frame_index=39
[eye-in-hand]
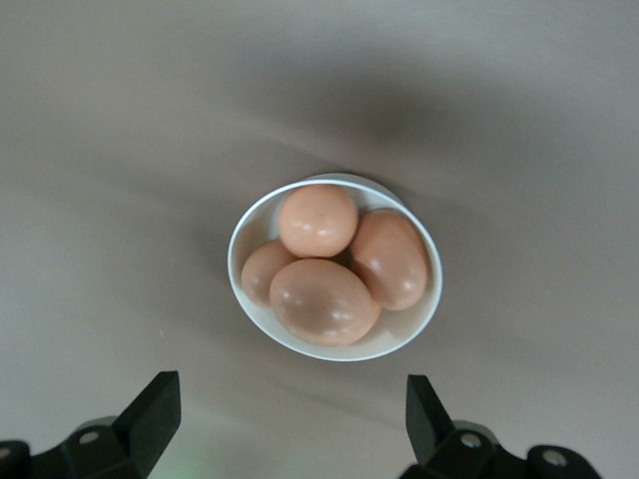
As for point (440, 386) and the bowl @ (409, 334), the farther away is point (440, 386).
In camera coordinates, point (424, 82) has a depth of 20cm.
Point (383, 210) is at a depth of 22cm.
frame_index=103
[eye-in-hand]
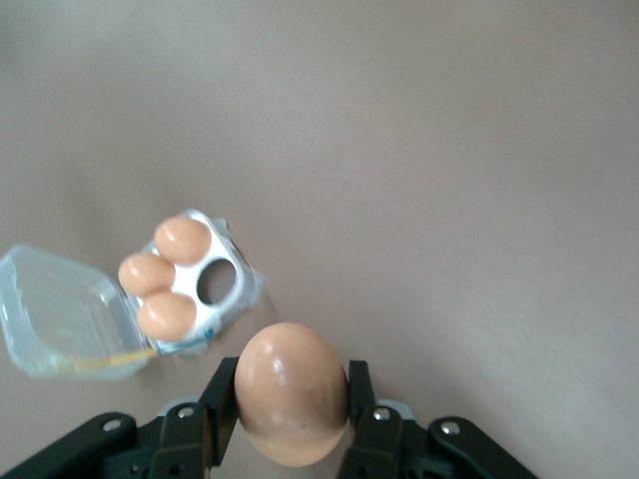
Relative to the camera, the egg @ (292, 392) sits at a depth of 13cm.
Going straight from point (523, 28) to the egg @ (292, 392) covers 35cm.
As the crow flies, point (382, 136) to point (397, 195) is 6cm.
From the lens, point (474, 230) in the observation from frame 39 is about 23cm away.
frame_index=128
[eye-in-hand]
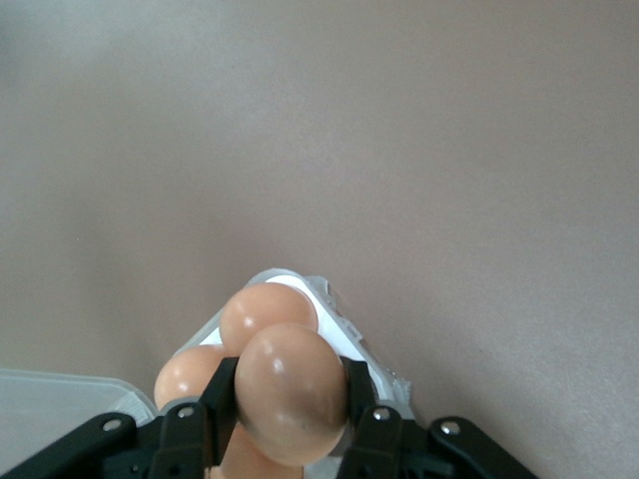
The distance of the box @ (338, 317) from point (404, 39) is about 20cm.
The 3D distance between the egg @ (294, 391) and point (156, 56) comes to 37cm.
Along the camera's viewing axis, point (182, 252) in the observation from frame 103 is 31cm out.
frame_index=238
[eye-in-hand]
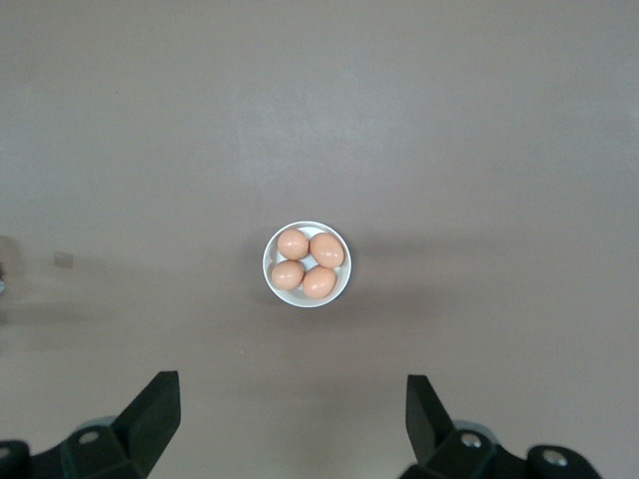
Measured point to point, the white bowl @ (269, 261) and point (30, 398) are 46cm apart.
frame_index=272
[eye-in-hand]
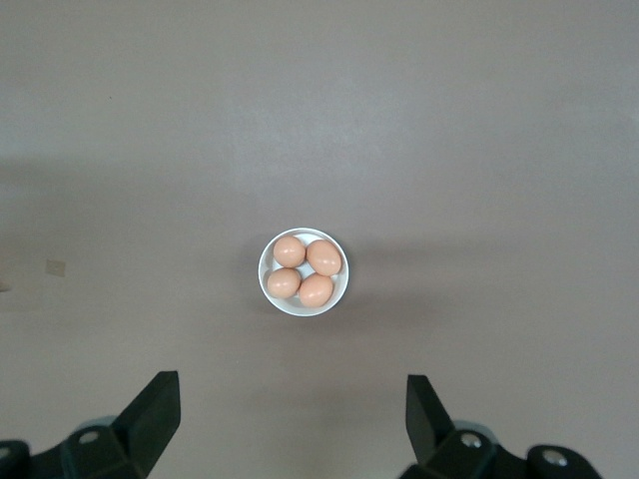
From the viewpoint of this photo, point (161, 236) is 56cm away.
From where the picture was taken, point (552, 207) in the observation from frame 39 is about 22cm away.
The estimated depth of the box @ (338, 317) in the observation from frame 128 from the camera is 19cm.
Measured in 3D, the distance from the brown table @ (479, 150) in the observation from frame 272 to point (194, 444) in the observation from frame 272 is 61cm.
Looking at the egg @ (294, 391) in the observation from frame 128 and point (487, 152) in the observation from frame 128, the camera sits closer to the egg @ (294, 391) in the observation from frame 128.
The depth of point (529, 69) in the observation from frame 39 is 19cm.
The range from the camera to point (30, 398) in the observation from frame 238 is 62cm.
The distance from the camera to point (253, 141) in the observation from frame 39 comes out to 23cm.
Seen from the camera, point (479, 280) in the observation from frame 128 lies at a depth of 19cm.
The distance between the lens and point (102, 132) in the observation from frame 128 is 37cm.
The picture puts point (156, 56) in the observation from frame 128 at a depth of 38cm.
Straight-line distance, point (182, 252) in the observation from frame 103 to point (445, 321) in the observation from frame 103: 21cm.
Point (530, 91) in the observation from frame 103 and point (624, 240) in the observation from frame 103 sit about 13cm from each other.
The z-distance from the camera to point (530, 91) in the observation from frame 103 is 30cm.
